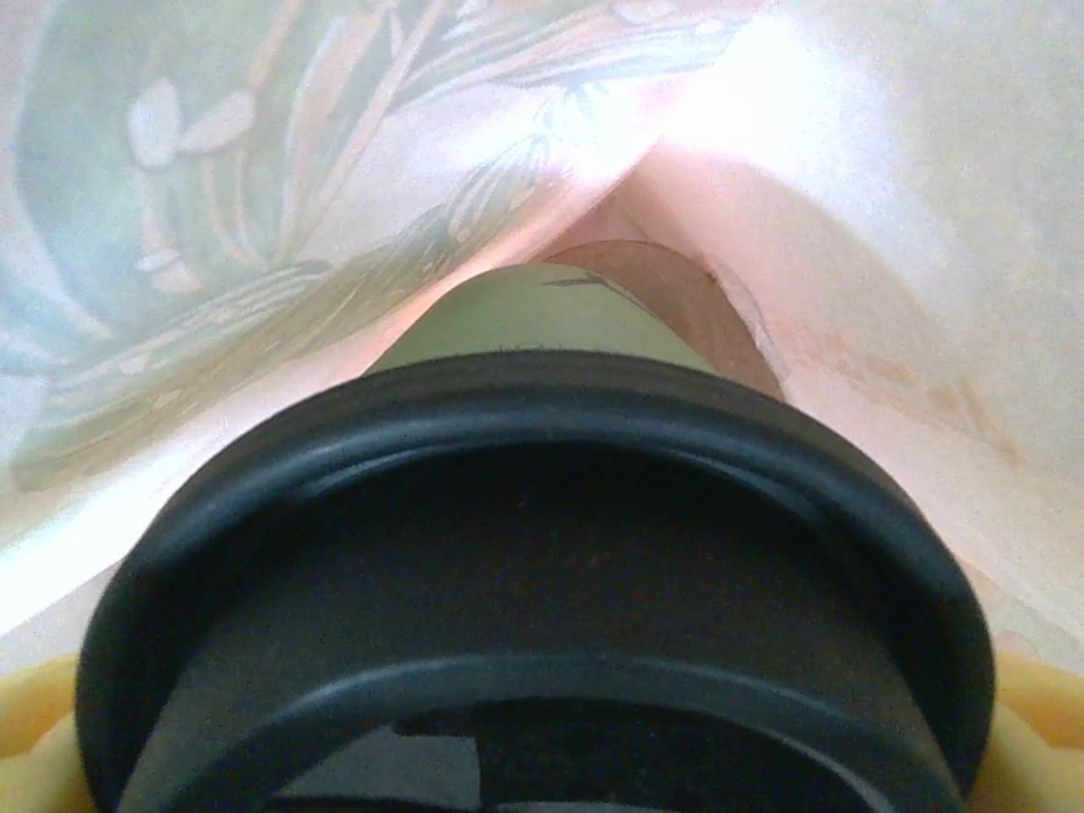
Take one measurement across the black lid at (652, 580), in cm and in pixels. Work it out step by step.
True size ≈ 7.9 cm
Edges: (114, 580), (966, 580)
Size in pixels = 966 − 114 = 852 px
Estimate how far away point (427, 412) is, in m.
0.055
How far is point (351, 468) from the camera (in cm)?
6.1
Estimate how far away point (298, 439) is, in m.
0.056
